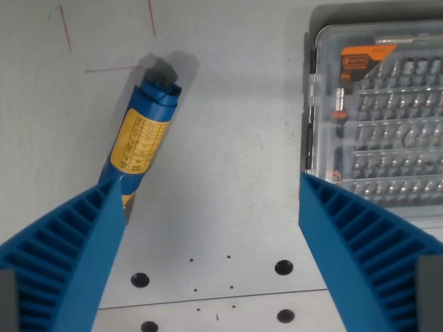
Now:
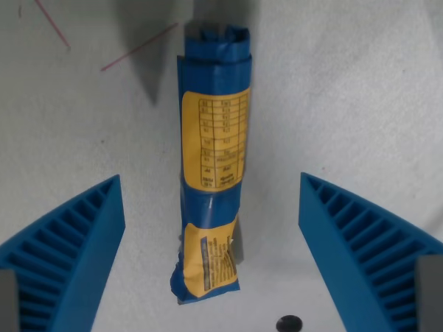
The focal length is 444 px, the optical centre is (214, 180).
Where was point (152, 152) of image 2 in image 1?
[96, 133]
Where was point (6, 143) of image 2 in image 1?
[1, 89]
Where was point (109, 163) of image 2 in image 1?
[65, 128]
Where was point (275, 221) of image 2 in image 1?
[157, 207]
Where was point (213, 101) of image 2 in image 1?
[145, 120]
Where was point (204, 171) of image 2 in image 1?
[124, 158]
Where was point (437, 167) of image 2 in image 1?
[263, 211]
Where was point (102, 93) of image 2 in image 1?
[79, 85]
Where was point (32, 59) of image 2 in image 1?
[44, 47]
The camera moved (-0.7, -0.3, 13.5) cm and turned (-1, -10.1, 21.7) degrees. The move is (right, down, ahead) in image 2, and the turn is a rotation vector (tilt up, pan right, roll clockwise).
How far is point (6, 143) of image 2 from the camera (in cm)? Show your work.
Match in image 1: (1, 89)
Lens distortion: small
Without the rotation = (1, 89) rotated by (1, 10.1, -21.7) degrees = (71, 153)
Disparity in x = 71 − 6 = 65 px
Pixels from centre = 71 − 214 = -143 px
Depth = (focal length × move right − pixels from centre × move ahead) ÷ disparity = (444 × (-0.7) − (-143) × 13.5) ÷ 65 = (-310.8 − (-1930.5)) ÷ 65 = 1619.7 ÷ 65 = 24.9 cm
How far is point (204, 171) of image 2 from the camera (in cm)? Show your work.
Match in image 1: (124, 158)
Lens distortion: small
Without the rotation = (124, 158) rotated by (1, 10.1, -21.7) degrees = (198, 171)
Disparity in x = 198 − 204 = -6 px, too small to triangulate
Depth ≈ 21.6 cm
